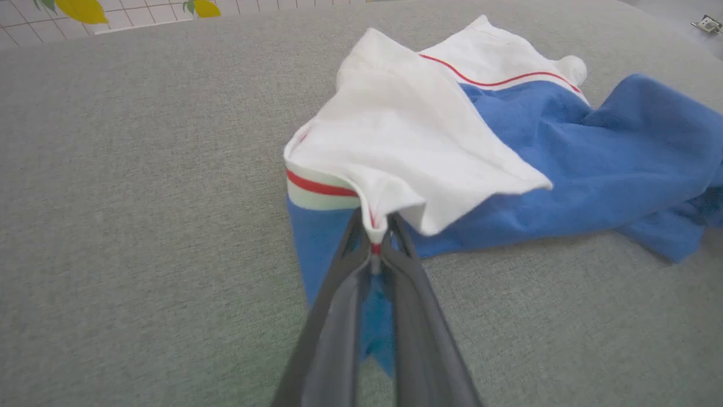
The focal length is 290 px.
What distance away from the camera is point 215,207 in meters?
0.159

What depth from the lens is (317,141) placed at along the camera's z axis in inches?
5.17

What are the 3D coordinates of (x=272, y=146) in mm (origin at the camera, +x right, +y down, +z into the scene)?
(-57, -37, 183)

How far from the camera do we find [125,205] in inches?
6.10

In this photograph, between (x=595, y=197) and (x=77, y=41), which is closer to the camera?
(x=595, y=197)

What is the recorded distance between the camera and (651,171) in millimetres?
157

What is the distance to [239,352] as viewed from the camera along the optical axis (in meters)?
0.127

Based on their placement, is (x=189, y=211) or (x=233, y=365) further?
(x=189, y=211)

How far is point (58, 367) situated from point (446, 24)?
390mm

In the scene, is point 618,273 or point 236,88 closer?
point 618,273

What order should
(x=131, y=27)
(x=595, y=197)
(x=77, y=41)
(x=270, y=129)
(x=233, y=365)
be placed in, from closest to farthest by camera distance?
(x=233, y=365) → (x=595, y=197) → (x=270, y=129) → (x=77, y=41) → (x=131, y=27)

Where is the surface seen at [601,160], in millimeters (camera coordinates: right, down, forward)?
(144, -26, 165)

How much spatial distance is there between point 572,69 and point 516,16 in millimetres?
160

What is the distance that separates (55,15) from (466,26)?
84.4cm

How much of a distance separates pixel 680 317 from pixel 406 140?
0.607 feet

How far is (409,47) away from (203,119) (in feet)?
0.616

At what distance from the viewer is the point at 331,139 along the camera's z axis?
132 mm

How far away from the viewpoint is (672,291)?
15.8 centimetres

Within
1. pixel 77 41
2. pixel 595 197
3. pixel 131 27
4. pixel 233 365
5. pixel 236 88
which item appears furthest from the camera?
pixel 131 27

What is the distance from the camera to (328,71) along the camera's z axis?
229 mm

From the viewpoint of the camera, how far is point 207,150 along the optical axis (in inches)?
6.99

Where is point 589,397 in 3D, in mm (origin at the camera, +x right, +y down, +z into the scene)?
(108, 92, 131)

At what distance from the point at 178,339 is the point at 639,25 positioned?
62.3 cm
